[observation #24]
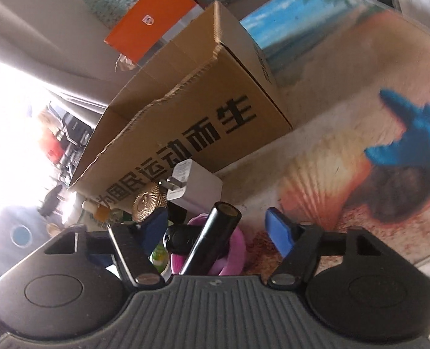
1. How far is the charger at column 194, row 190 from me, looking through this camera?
229 mm
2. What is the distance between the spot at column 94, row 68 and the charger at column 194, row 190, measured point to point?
1491 mm
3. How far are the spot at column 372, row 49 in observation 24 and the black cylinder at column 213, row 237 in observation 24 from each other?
265 mm
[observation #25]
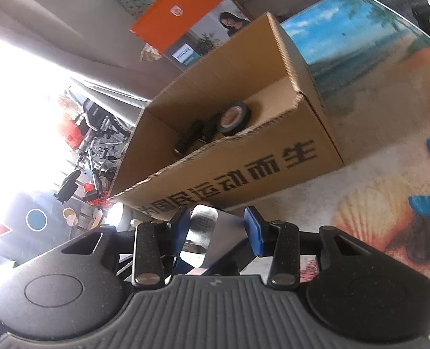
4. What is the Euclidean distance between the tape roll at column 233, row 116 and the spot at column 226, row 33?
811 mm
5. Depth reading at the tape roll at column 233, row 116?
411 mm
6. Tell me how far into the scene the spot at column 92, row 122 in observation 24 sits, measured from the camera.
1421 mm
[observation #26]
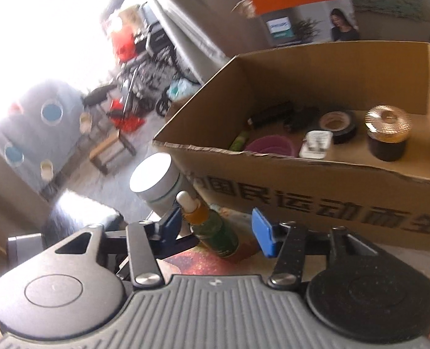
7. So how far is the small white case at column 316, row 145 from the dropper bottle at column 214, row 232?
150 mm
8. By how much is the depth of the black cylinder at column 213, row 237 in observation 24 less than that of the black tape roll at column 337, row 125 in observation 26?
150 mm
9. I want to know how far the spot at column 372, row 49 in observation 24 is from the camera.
193 mm
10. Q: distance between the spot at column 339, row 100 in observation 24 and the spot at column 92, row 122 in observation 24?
1592 mm
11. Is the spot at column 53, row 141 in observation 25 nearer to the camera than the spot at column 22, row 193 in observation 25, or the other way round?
the spot at column 22, row 193 in observation 25
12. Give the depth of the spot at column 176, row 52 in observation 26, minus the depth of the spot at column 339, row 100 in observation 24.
1403 mm
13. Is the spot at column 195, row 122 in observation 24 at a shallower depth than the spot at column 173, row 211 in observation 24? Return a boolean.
true
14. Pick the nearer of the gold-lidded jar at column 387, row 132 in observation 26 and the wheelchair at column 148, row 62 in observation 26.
the gold-lidded jar
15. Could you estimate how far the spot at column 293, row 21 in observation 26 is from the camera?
841 mm
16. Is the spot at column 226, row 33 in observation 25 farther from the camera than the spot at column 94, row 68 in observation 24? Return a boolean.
false
